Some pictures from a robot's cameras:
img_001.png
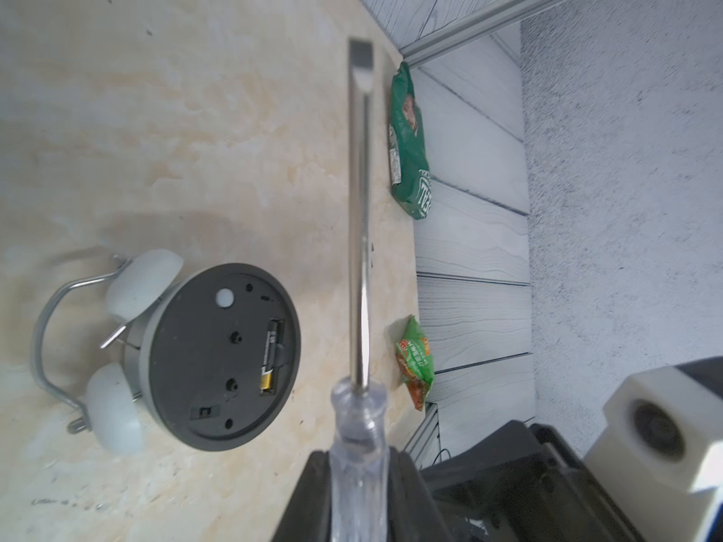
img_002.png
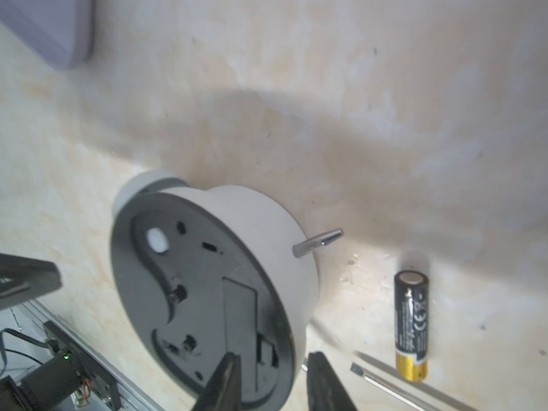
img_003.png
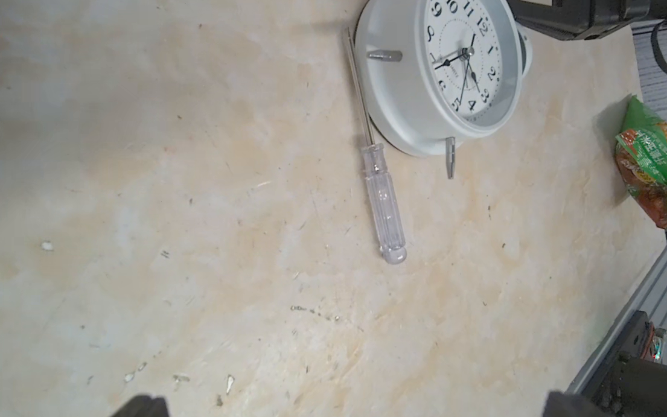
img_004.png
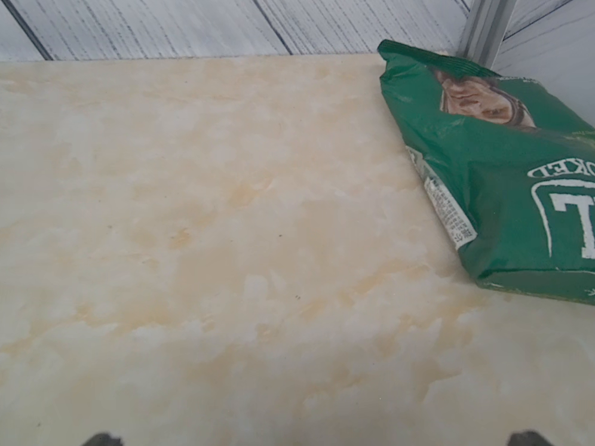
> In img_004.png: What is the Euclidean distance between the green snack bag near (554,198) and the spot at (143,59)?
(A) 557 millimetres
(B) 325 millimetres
B
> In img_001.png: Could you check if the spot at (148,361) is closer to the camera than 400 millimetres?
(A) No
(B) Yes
B
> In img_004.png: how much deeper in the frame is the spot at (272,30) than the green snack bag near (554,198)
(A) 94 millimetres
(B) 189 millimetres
B
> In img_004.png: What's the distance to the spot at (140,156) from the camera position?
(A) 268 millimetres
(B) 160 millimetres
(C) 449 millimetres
A
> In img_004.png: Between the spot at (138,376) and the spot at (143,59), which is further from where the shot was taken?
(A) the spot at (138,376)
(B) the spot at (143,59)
B
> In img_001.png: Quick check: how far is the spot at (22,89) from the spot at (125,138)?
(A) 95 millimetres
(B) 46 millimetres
B
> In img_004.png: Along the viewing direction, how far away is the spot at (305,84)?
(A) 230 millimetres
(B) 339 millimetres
B
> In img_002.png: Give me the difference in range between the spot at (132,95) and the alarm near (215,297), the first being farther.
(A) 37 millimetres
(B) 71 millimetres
B
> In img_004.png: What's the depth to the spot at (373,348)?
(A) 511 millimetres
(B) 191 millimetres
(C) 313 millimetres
B
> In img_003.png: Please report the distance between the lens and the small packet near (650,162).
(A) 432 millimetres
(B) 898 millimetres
A
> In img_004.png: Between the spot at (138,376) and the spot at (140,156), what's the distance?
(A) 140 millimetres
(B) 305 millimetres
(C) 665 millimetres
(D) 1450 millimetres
A
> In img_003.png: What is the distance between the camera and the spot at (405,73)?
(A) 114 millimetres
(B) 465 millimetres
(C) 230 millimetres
C
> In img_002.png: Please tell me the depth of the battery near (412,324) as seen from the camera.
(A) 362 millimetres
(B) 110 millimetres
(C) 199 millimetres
B
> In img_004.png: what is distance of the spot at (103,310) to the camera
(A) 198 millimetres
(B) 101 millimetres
A
